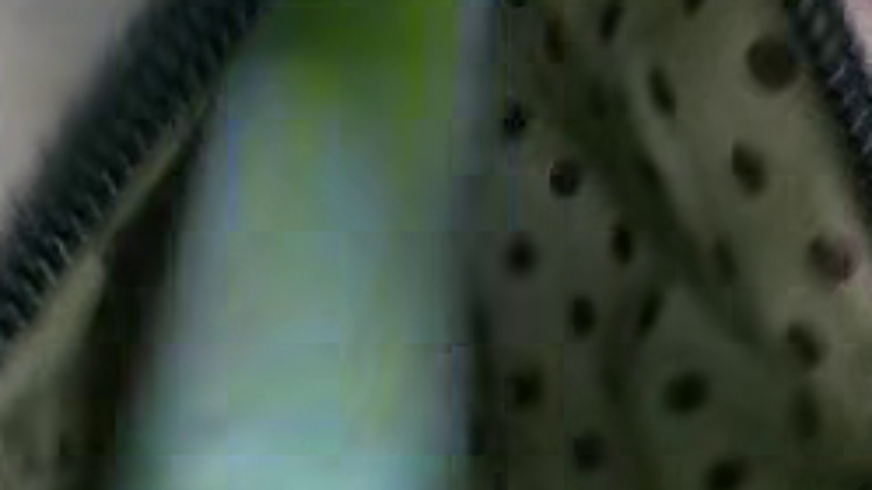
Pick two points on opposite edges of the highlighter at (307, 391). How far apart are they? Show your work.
Real size ≈ 2.6 cm
Opposite edges: (146, 379), (464, 404)
Apparent size = √((464 − 146)² + (404 − 379)²) = 319 px
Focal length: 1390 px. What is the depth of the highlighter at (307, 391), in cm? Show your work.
Depth = focal length × real size ÷ apparent size = 1390 × 2.6 ÷ 319 = 11.3 cm
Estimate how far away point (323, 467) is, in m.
0.107
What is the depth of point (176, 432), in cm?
10.5
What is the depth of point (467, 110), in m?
0.113
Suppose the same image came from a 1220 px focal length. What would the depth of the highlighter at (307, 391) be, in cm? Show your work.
Depth = focal length × real size ÷ apparent size = 1220 × 2.6 ÷ 319 = 9.9 cm
